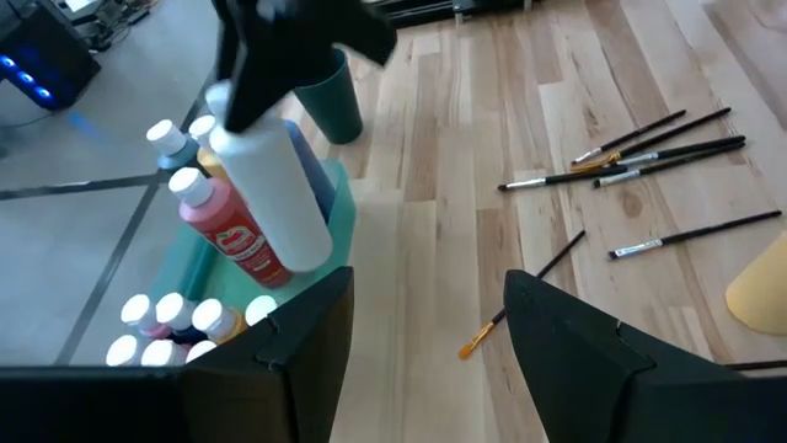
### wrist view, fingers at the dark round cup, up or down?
up

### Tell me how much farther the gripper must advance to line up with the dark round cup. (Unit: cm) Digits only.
40.7

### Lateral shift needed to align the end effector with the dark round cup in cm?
left 9.1

